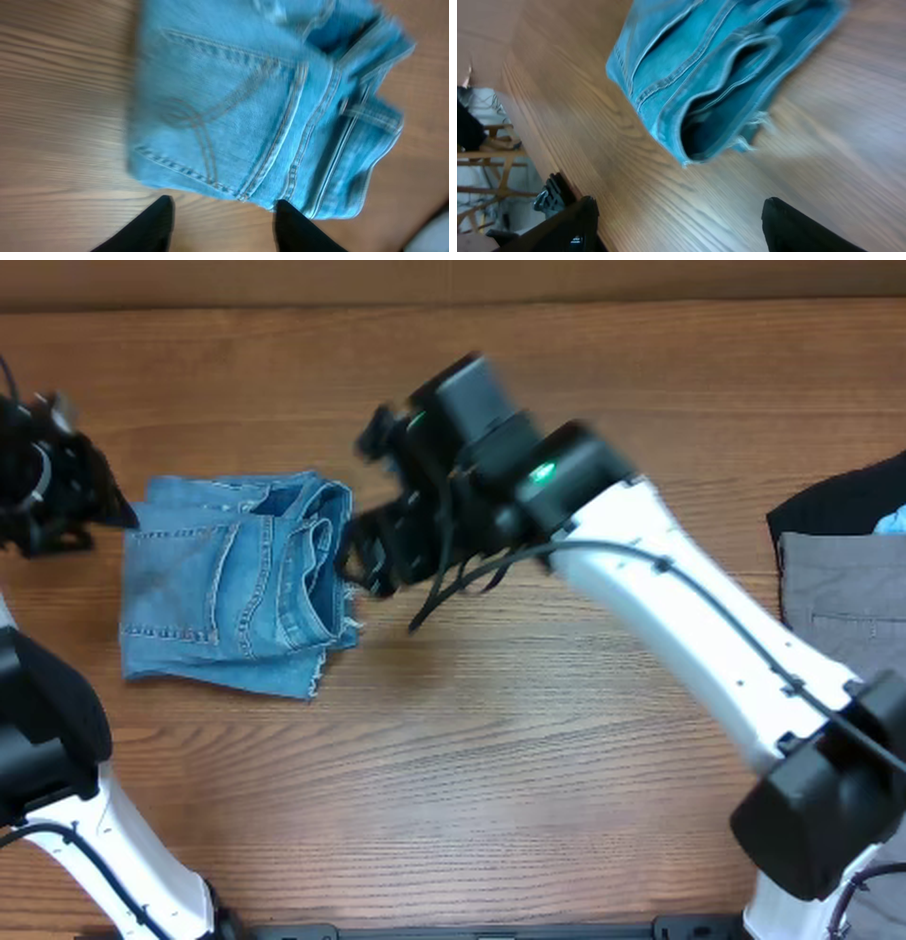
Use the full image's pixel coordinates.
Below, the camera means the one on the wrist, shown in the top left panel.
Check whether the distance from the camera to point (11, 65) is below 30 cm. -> Yep
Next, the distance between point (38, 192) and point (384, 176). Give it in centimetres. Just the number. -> 52.2
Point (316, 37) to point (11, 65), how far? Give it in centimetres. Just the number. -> 28.1
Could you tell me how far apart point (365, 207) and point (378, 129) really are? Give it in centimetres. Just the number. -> 31.3
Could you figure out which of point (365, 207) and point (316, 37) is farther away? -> point (365, 207)
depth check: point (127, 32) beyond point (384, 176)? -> Nope
